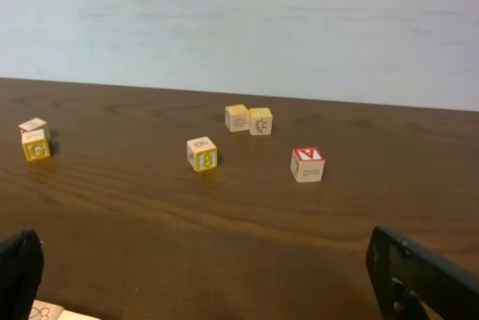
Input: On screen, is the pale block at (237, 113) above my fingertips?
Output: yes
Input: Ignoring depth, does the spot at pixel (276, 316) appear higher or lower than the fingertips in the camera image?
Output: lower
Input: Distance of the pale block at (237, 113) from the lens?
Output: 48.3 centimetres
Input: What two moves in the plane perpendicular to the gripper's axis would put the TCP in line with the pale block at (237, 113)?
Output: 5.6 centimetres to the right and 9.9 centimetres down
